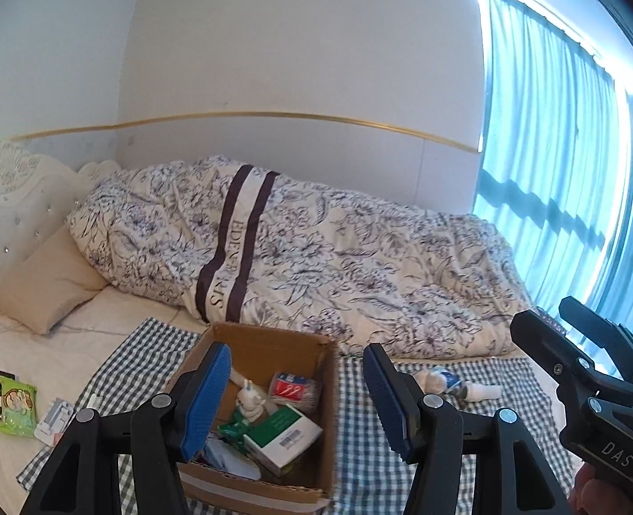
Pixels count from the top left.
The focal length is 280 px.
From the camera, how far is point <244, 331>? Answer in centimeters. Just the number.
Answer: 45.5
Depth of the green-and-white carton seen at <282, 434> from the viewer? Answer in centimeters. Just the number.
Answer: 32.6
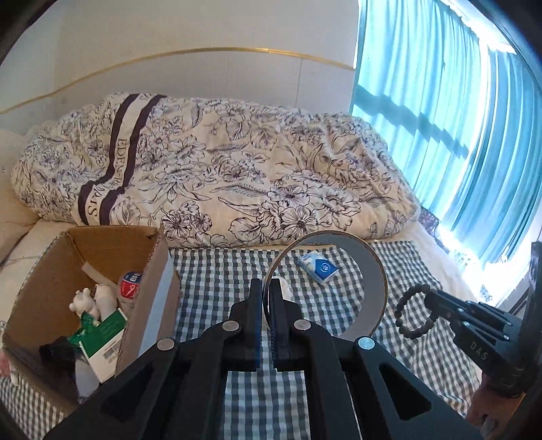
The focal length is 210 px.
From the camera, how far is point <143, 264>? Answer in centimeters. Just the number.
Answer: 30.9
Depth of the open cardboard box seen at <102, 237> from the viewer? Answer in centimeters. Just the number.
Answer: 27.1
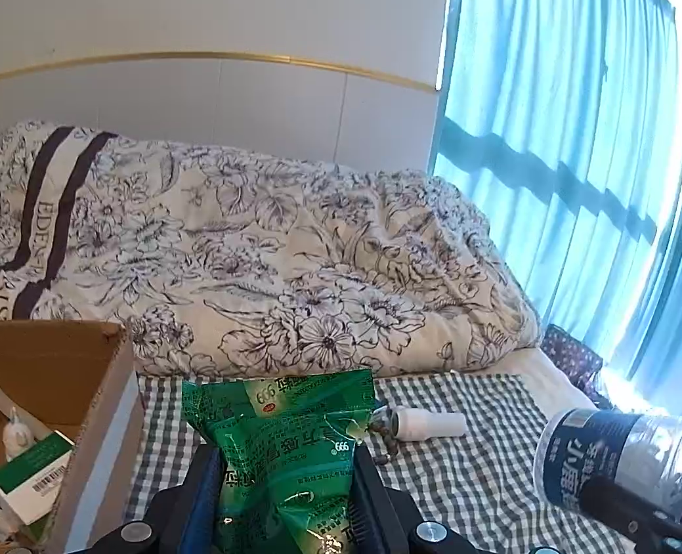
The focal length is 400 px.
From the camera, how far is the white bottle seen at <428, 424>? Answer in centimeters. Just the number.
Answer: 48.8
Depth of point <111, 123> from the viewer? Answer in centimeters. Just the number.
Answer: 110.9
